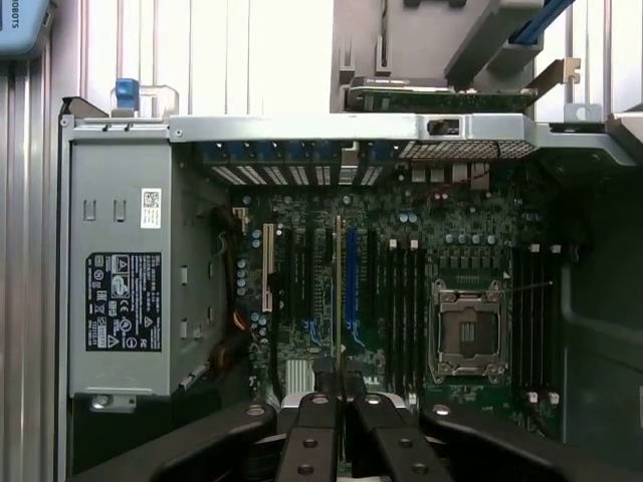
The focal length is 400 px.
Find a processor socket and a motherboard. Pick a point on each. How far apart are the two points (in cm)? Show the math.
Processor socket: at (467, 333), depth ~ 38.9 cm
Motherboard: at (418, 281), depth ~ 39.2 cm
Offset in the image plane ~ 7.0 cm
Depth offset = 39.2 - 38.9 = 0.3 cm
Total distance = sqrt(offset in the image plane**2 + depth offset**2) = sqrt(7.0**2 + 0.3**2) = 7.0 cm
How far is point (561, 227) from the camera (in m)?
0.388
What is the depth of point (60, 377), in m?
0.255
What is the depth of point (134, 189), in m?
0.254
